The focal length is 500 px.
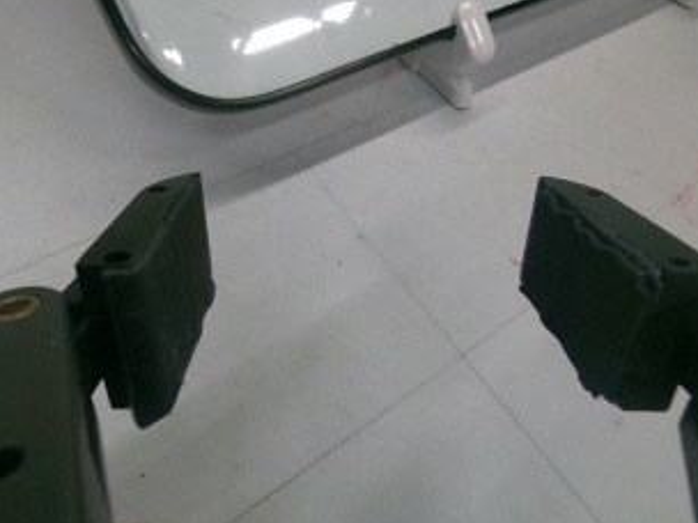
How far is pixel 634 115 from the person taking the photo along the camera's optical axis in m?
0.21

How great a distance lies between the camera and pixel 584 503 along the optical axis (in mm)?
129

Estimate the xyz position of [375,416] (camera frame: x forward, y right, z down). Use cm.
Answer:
(13.4, 0.7, 4.1)

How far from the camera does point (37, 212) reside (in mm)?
151

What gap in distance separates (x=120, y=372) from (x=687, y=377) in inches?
3.53

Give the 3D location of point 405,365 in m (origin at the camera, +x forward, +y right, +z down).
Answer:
(0.142, 0.016, 0.030)

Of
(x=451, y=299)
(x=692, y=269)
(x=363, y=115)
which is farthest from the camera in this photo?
(x=363, y=115)

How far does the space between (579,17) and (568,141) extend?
3.67 inches

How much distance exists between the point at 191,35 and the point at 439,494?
139mm

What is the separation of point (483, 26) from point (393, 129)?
48 millimetres

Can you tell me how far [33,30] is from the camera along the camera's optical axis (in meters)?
0.19

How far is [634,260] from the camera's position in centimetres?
7.8

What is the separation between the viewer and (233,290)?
14.7cm

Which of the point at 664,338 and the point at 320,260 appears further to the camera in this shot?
the point at 320,260

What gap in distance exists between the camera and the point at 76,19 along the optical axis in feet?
0.66

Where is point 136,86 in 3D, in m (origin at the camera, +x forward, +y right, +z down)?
(0.186, -0.081, -0.067)

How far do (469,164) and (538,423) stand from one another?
0.09 meters

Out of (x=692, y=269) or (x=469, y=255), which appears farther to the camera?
(x=469, y=255)

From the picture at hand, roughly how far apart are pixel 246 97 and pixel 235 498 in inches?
4.29

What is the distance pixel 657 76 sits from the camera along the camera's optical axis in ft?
0.76

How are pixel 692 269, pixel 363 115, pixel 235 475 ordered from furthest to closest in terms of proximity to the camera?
1. pixel 363 115
2. pixel 235 475
3. pixel 692 269

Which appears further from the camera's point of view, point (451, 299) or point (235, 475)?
point (451, 299)

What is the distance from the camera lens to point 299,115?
0.19 meters
